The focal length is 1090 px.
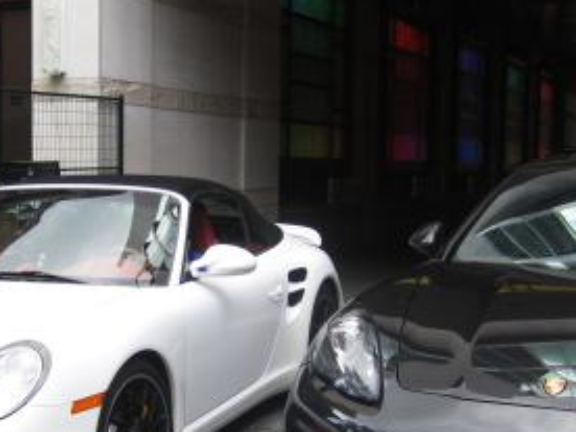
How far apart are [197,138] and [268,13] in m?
2.39

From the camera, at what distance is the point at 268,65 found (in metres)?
13.2

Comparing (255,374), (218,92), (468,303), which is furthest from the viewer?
(218,92)

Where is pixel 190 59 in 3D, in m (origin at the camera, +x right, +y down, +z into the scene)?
(-1.02, -1.64, 11.55)

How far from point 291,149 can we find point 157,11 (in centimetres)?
436

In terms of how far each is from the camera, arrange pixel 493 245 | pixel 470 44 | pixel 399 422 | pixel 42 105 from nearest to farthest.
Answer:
1. pixel 399 422
2. pixel 493 245
3. pixel 42 105
4. pixel 470 44

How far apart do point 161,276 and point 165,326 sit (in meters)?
0.36

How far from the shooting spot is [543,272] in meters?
4.15

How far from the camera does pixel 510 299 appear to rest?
150 inches

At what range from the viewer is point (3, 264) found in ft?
15.7

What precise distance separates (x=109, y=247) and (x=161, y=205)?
1.22 ft

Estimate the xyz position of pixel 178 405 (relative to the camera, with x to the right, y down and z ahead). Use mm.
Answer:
(-457, 791, 4516)

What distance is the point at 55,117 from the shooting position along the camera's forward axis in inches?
396

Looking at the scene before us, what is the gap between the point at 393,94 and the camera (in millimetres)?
19107

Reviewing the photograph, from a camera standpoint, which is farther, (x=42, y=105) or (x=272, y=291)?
(x=42, y=105)

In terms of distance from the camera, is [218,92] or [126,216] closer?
[126,216]

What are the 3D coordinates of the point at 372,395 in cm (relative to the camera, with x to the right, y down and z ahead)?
(26, 55, 336)

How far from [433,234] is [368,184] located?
12.6 m

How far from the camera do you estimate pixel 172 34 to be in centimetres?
1121

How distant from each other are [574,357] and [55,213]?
2.65 metres

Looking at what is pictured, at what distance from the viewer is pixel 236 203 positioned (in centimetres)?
584

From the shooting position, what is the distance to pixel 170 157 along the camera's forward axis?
11.1 m

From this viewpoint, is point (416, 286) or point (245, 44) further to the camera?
point (245, 44)
